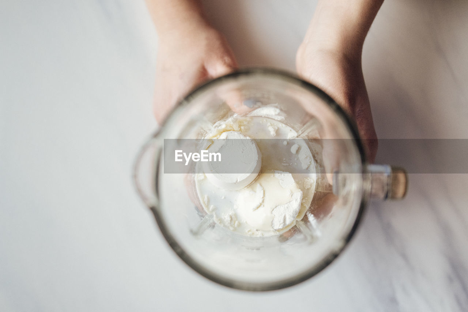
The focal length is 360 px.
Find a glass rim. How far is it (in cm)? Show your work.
Position in the image: (331, 252)
Edge pixels: (245, 290), (276, 69)
Size in the image = sqrt((276 - 245)^2 + (290 - 69)^2) = 223 px
True size: about 13.6 cm
Depth = focal length * true size / size in the image = 360 * 13.6 / 223 = 22.0 cm
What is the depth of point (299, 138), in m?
0.30
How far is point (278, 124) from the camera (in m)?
0.30
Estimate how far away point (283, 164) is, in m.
0.29
